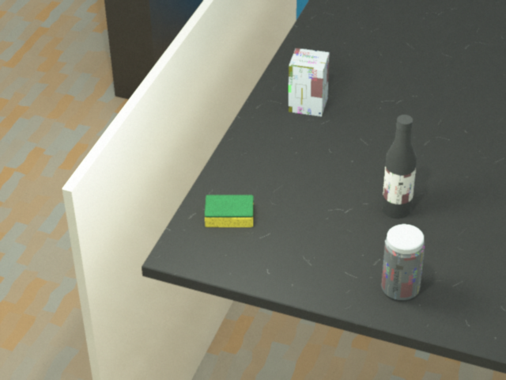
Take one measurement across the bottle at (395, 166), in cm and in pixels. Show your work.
Real span ≈ 5.9 cm
Edges: (385, 165), (415, 168)
Apparent span = √((415 − 385)² + (168 − 165)²) = 30 px
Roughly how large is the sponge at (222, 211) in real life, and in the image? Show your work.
Real span ≈ 9.5 cm
Edges: (205, 211), (252, 211)
Apparent span = 252 − 205 = 47 px
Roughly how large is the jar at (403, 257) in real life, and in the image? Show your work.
Real span ≈ 14.6 cm
Edges: (400, 299), (406, 224)
Apparent span = √((406 − 400)² + (299 − 224)²) = 75 px
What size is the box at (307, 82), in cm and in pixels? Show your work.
Real span ≈ 14.4 cm
Edges: (307, 114), (309, 50)
Apparent span = √((309 − 307)² + (114 − 50)²) = 64 px
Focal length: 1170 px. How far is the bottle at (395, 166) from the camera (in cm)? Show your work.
Depth = focal length × real span ÷ apparent span = 1170 × 5.9 ÷ 30 = 230.1 cm
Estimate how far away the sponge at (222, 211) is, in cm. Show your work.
Depth = focal length × real span ÷ apparent span = 1170 × 9.5 ÷ 47 = 236.5 cm
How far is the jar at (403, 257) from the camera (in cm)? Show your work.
Depth = focal length × real span ÷ apparent span = 1170 × 14.6 ÷ 75 = 227.8 cm
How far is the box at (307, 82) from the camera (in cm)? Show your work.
Depth = focal length × real span ÷ apparent span = 1170 × 14.4 ÷ 64 = 263.2 cm
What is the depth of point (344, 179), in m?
2.467
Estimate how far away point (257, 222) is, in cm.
237.1
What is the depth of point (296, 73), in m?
2.568
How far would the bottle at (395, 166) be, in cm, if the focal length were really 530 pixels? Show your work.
Depth = focal length × real span ÷ apparent span = 530 × 5.9 ÷ 30 = 104.2 cm
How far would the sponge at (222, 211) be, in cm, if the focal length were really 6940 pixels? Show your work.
Depth = focal length × real span ÷ apparent span = 6940 × 9.5 ÷ 47 = 1402.8 cm
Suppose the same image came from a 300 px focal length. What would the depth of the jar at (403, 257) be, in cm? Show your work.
Depth = focal length × real span ÷ apparent span = 300 × 14.6 ÷ 75 = 58.4 cm
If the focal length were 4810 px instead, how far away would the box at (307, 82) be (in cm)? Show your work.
Depth = focal length × real span ÷ apparent span = 4810 × 14.4 ÷ 64 = 1082.2 cm
